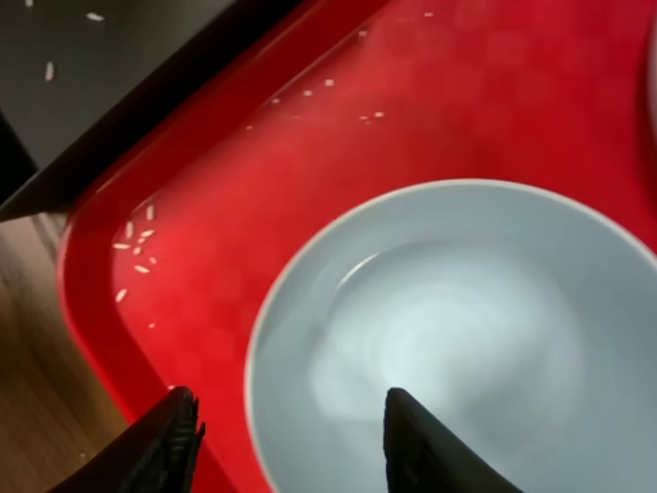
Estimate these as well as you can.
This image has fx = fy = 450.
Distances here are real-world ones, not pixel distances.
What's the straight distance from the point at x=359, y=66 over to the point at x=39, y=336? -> 7.0in
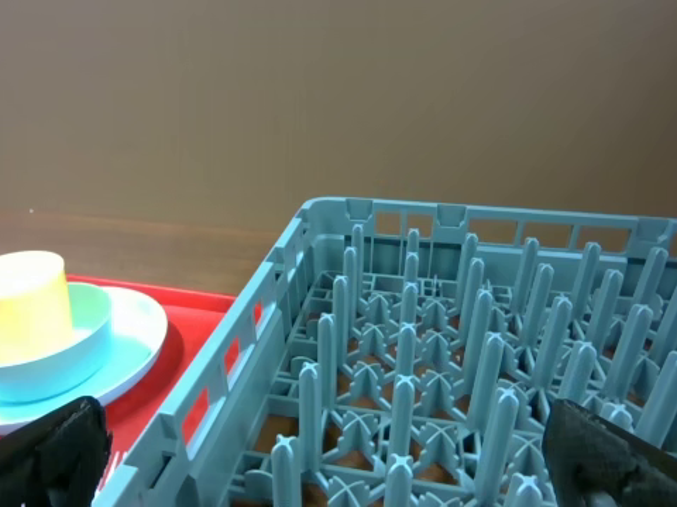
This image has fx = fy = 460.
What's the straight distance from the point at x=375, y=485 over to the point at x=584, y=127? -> 18.4in
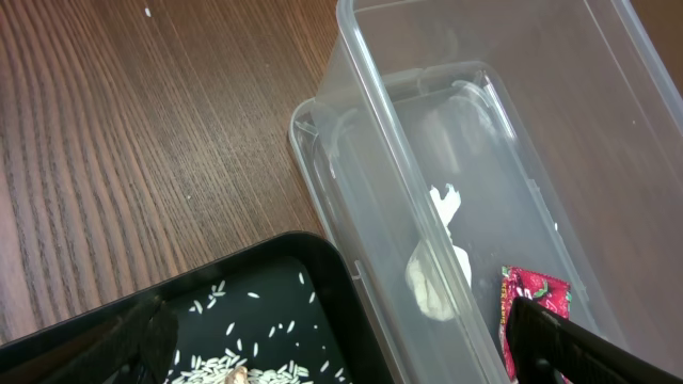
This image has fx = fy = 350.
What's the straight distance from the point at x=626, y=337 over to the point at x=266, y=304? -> 10.4in
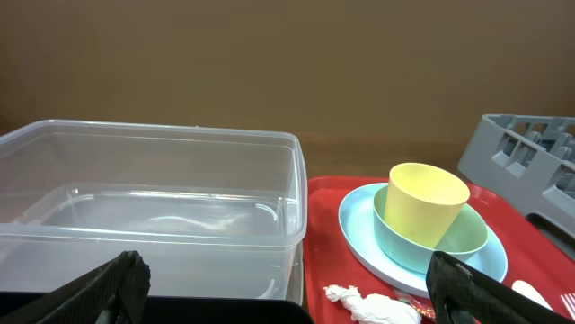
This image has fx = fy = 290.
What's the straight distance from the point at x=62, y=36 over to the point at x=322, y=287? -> 23.7in
